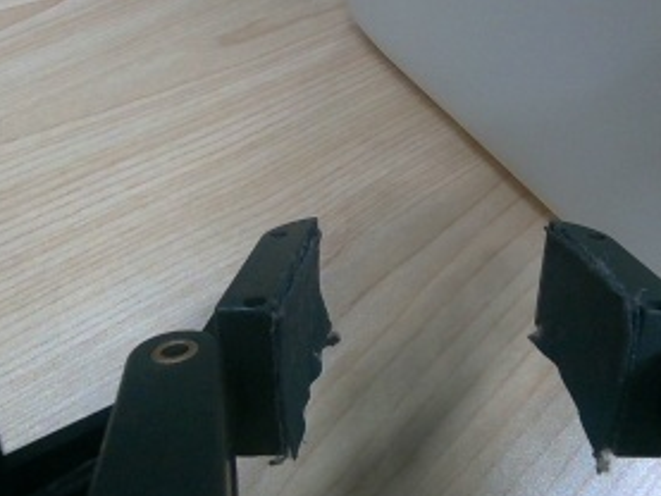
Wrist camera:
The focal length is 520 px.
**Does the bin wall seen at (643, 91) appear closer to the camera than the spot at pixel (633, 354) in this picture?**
No

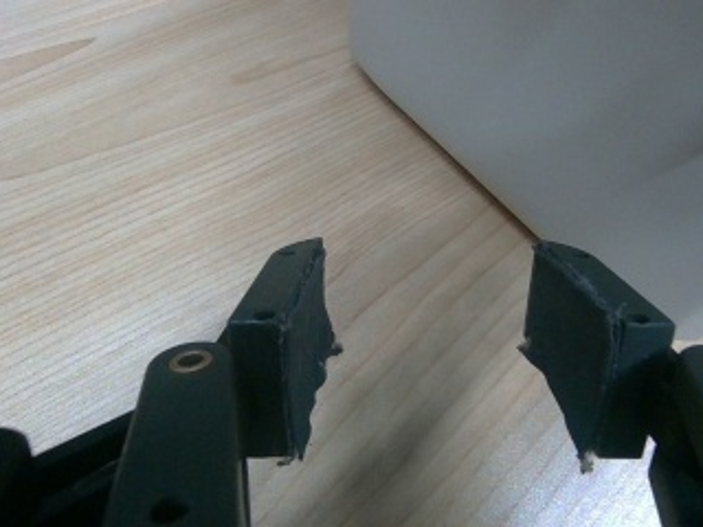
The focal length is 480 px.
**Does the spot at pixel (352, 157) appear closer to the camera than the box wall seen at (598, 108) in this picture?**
No

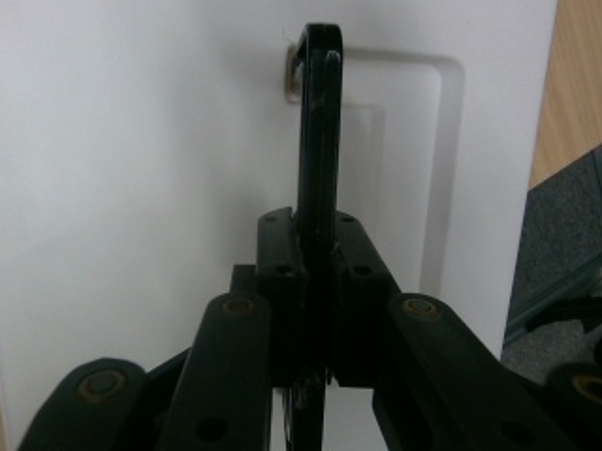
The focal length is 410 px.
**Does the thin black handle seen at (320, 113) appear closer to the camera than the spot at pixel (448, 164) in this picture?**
Yes

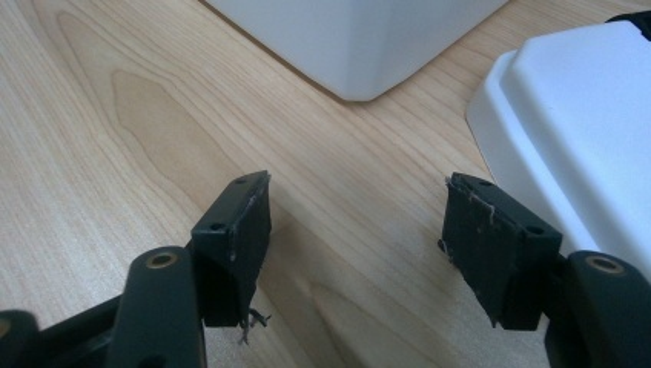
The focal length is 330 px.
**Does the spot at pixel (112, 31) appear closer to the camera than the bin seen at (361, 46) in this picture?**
No

